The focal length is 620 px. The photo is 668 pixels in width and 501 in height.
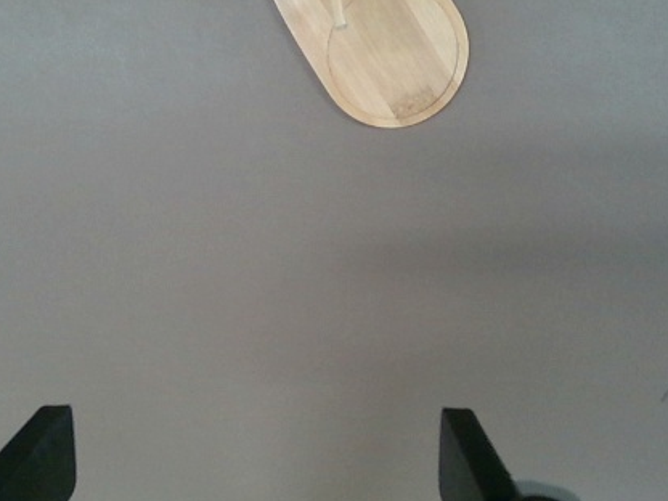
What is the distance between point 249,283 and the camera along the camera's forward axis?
0.626 meters

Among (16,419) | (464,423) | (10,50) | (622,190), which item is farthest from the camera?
(16,419)

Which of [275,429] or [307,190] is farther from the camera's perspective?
[275,429]

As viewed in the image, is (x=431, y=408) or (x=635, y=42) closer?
(x=635, y=42)

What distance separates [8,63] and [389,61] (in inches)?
14.18

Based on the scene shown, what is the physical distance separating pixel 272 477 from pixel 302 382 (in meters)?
0.116

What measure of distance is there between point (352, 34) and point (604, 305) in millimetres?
367

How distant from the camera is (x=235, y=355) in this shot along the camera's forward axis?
0.646 meters

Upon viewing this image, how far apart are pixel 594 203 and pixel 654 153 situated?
0.071m

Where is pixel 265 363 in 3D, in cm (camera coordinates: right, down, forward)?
(-7.1, 11.6, 64.9)

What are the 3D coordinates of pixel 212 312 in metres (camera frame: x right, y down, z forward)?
(-0.124, 0.063, 0.633)

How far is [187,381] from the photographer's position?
0.652 metres

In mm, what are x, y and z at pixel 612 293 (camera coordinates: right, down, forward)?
(277, 42, 640)

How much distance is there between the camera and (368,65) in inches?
22.23

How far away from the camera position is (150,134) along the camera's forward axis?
0.584 meters

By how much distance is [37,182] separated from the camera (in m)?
0.592

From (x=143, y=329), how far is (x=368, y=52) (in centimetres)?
35.5

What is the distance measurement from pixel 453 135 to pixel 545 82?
9.7 centimetres

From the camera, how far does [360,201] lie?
608mm

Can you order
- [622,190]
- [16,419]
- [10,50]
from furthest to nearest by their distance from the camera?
[16,419] > [622,190] > [10,50]

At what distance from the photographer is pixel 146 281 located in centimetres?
62.3

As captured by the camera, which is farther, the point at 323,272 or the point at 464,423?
the point at 323,272

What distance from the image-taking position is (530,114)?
0.592 m
